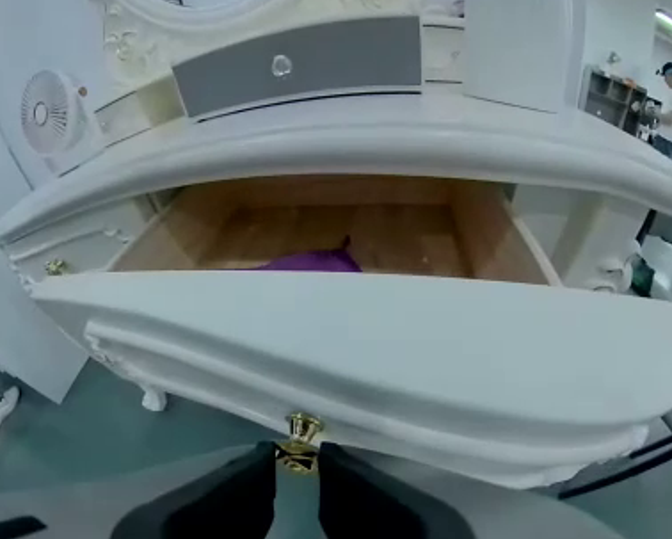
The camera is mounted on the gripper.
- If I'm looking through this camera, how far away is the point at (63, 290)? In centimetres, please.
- 11.4 centimetres
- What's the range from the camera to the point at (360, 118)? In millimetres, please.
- 151 millimetres
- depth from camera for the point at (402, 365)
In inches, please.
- 3.4 inches
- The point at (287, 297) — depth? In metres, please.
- 0.101 metres
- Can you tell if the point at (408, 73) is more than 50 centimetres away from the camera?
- no
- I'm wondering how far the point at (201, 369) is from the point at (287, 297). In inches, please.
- 2.1 inches
